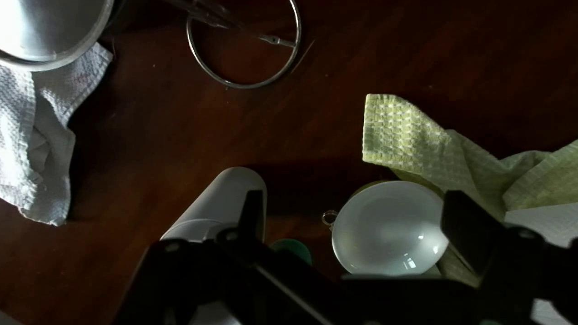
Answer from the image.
What's the range from the camera to the surface at <517, 97>? Answer in a sentence.

The distance between the camera and the surface at <517, 97> comes out to 0.387 meters.

What's the depth to the white cup seen at <231, 192>? Answer in a sentence.

The distance between the lens and the white cup seen at <231, 192> is 0.327 meters.

Compare the surface at <215, 222> with the surface at <390, 47>: which one is closer to the camera? Answer in a sentence.

Between the surface at <215, 222> and the surface at <390, 47>, the one closer to the camera is the surface at <215, 222>.

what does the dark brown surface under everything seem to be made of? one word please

wood

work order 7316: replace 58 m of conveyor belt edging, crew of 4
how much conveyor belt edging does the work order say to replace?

it says to replace 58 m of edging.

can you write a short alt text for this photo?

a robot gripper reaches over a dark brown table with cloths, a metal ring and some shiny and white objects on it.

Which one's further back, the surface at <203, 227> or the surface at <547, 110>? Answer in a sentence.

Of the two, the surface at <203, 227> and the surface at <547, 110>, the farther is the surface at <547, 110>.

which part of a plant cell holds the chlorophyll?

the chloroplasts

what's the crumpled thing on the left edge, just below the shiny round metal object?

a white cloth

